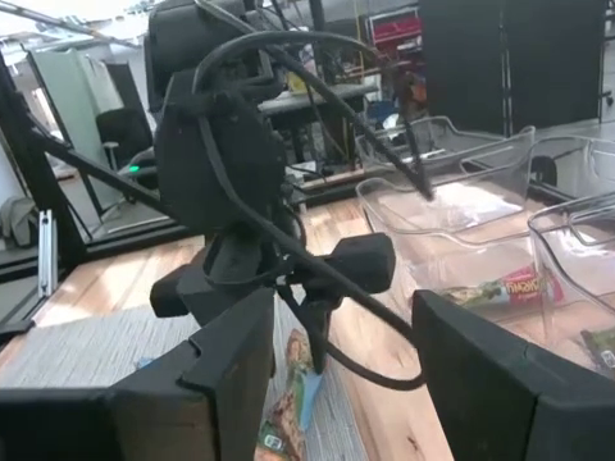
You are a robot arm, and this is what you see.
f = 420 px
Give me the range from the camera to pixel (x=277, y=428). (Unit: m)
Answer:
~0.289 meters
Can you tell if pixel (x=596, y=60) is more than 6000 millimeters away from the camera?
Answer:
no
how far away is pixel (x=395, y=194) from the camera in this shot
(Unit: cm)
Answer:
~68.1 centimeters
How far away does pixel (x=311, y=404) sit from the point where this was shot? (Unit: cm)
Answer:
~31.6 centimeters
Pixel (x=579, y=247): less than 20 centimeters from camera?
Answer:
no
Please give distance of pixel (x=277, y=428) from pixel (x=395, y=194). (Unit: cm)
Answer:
~47.0 centimeters
